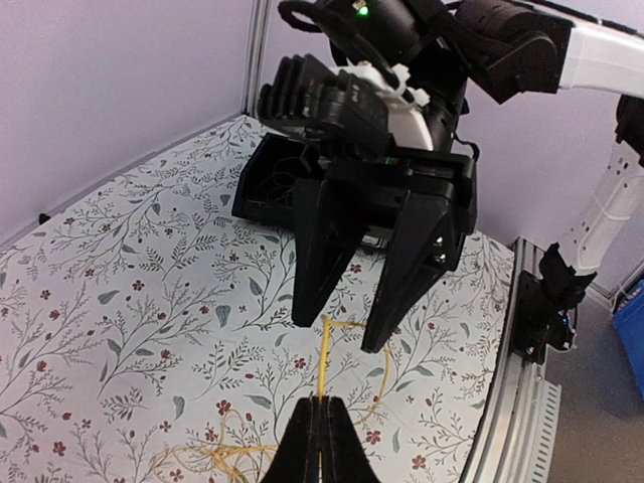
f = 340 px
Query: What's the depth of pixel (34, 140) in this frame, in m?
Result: 0.39 meters
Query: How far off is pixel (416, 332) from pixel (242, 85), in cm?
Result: 69 centimeters
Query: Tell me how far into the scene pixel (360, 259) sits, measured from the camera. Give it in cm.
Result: 53 centimeters
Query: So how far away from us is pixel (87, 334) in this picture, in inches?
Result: 14 inches
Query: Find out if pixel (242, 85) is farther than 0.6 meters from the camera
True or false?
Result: true
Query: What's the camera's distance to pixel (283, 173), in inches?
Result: 25 inches
